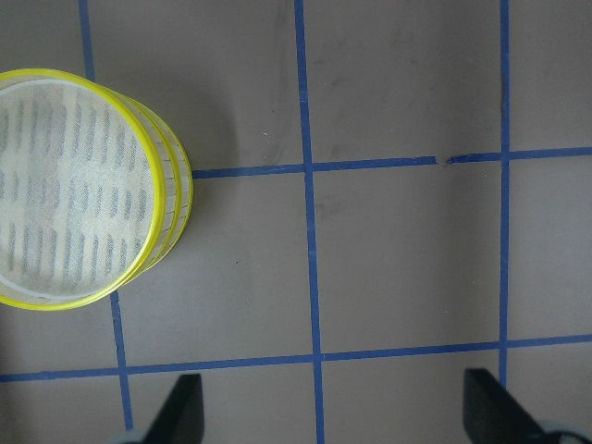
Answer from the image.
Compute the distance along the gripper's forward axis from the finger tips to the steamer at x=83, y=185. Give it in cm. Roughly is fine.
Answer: About 26 centimetres
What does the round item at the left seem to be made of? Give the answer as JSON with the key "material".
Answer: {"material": "plastic"}
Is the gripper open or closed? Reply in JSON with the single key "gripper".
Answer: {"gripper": "open"}
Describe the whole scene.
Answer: A flat grey surface is marked with a grid of dark blue lines. A round white item with rows of slots and a yellow rim sits at the left, partly cut off by the edge of the photo. Two dark, blurry gripper fingers show at the bottom, with empty surface between them.
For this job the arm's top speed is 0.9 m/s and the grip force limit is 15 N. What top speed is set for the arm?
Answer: 0.9 m/s
